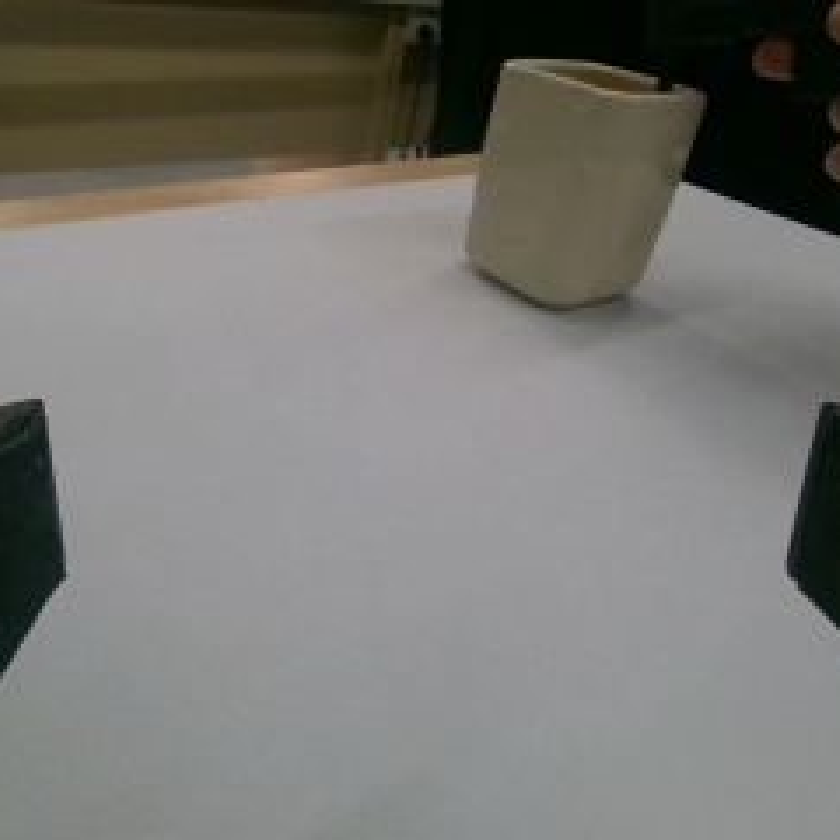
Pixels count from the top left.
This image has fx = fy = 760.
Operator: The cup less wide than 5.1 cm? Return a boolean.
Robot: false
